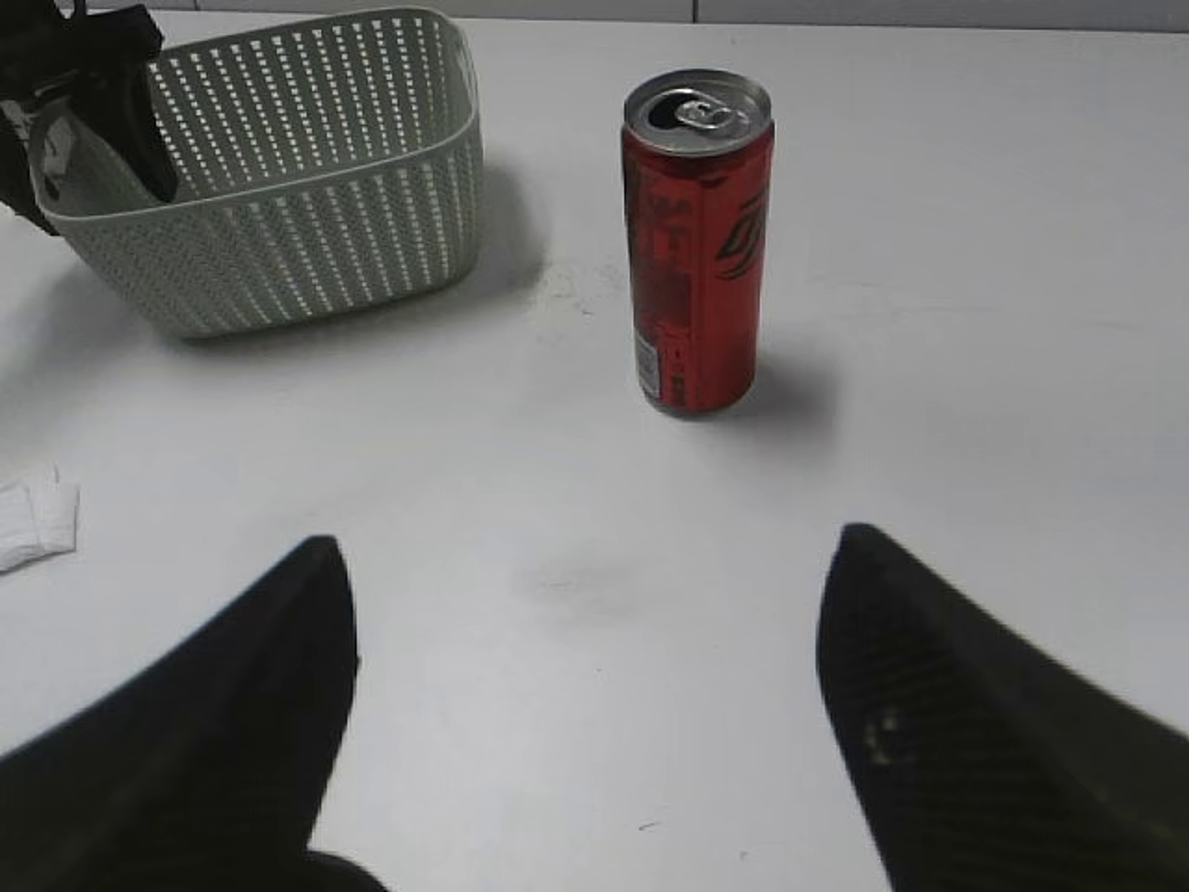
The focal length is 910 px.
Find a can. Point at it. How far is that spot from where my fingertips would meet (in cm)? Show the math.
Where the fingertips would meet: pixel (589, 603), depth ≈ 12.1 cm
Can: pixel (697, 244), depth ≈ 32.3 cm
Ahead = object depth - fingertip depth = 32.3 - 12.1 = 20.2 cm
Right of the fingertips ≈ 3.6 cm
Down from the fingertips ≈ -8.5 cm
Distance = sqrt(ahead^2 + right^2 + down^2) = sqrt(20.2^2 + 3.6^2 + (-8.5)^2) = 22.2 cm
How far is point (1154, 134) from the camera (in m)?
0.506
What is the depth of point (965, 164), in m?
0.504
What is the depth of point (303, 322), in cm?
46.9
